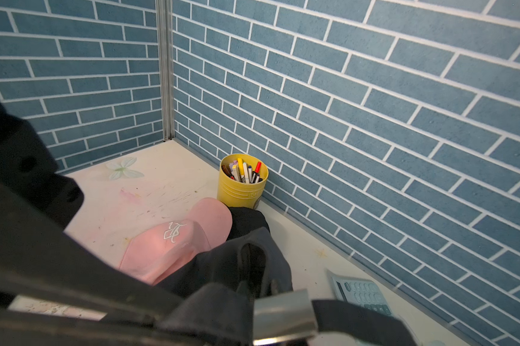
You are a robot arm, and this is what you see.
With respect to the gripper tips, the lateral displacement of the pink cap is 0.12 m left.
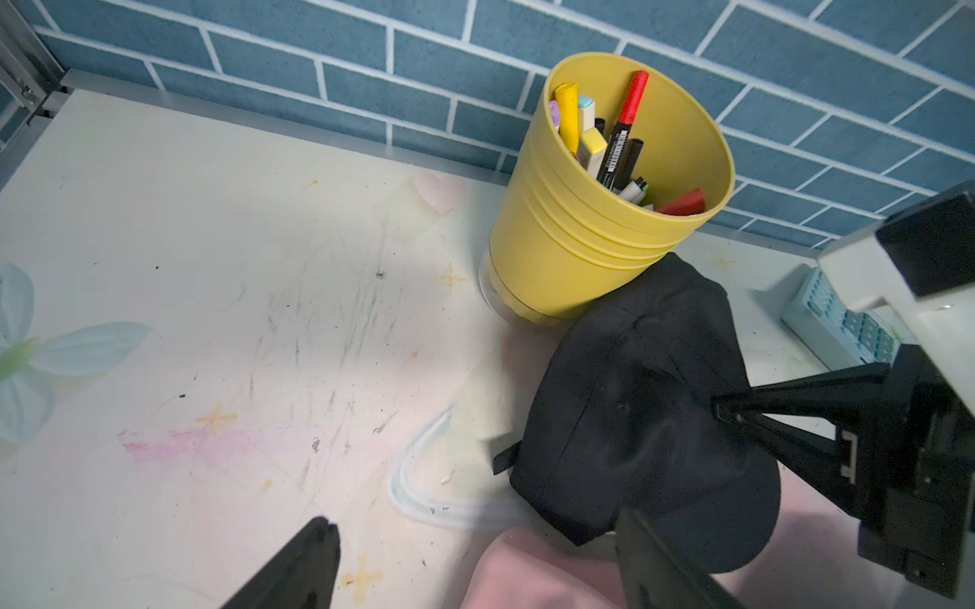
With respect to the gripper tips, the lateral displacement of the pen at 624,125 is 0.10 m right.
